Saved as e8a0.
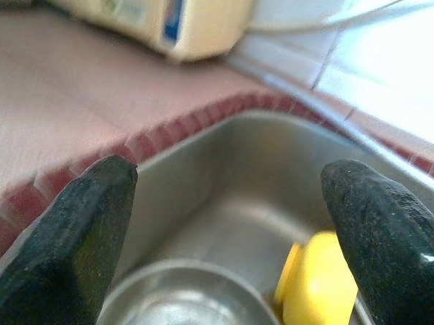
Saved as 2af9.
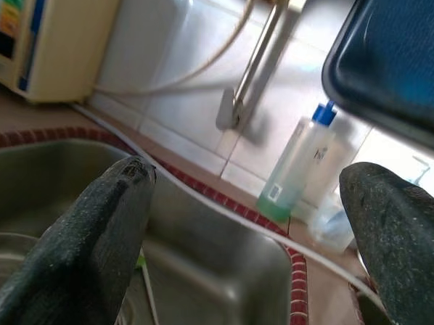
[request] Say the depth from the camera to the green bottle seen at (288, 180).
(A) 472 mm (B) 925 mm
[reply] A
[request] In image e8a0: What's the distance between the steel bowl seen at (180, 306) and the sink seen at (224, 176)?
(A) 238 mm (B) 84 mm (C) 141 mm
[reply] C
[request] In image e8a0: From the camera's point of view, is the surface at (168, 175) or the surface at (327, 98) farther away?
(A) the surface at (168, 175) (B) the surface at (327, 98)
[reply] B
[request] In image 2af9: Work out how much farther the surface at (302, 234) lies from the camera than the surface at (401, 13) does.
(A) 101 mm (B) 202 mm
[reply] A
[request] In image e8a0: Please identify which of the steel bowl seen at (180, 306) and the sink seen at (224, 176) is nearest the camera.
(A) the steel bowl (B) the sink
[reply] A
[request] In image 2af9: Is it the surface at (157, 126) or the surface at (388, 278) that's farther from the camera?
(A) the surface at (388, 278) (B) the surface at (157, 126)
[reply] B
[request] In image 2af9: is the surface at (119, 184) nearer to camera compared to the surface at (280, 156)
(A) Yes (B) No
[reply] A
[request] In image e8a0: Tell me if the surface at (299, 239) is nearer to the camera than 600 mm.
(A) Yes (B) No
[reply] A
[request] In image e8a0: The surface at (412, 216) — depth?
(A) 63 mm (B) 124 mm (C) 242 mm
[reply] A
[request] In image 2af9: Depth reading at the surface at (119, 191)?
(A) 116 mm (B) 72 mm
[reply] B
